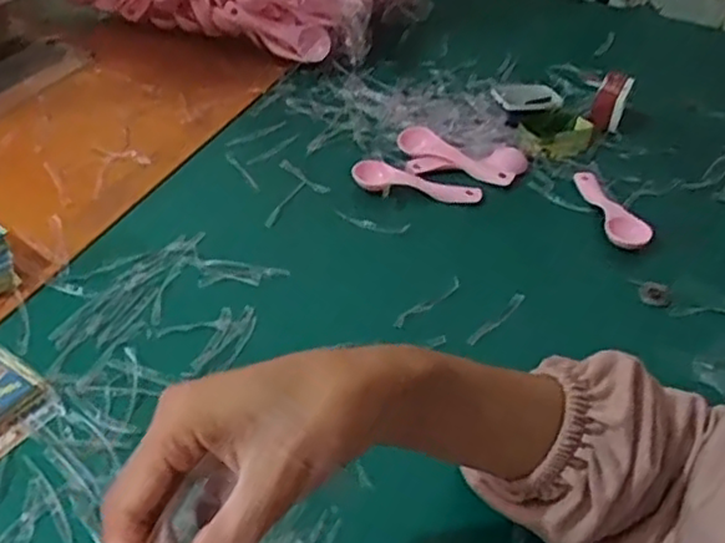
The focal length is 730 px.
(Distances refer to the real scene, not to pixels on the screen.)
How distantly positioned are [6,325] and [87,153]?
0.653 feet

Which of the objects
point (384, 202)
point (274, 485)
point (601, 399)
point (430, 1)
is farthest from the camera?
point (430, 1)

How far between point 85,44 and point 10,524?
593 mm

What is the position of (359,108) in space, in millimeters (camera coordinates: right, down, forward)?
(-3, -164, 737)

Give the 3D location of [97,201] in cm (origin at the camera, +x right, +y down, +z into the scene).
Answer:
(-21.6, -5.7, 59.6)

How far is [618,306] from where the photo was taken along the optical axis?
0.540 m

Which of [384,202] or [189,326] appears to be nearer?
[189,326]

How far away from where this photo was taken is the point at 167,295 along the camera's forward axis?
52.1 cm

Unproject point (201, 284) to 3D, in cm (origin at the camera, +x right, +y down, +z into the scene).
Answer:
(-11.8, 1.0, 53.5)

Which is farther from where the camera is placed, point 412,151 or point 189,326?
point 412,151

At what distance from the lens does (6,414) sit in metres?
0.432

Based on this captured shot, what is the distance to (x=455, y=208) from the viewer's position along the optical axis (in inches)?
24.43

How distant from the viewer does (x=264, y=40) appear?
2.516 ft

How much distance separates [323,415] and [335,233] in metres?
0.372

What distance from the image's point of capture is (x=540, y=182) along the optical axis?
2.123ft

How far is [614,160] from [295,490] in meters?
0.520

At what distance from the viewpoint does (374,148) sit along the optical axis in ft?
2.264

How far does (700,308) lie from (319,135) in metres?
0.365

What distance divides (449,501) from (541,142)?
0.388 m

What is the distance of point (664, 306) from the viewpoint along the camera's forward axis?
0.539 metres

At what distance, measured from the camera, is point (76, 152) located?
63.8cm

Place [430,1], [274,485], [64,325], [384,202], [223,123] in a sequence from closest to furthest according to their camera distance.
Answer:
[274,485] < [64,325] < [384,202] < [223,123] < [430,1]

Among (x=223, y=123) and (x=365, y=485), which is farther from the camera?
(x=223, y=123)
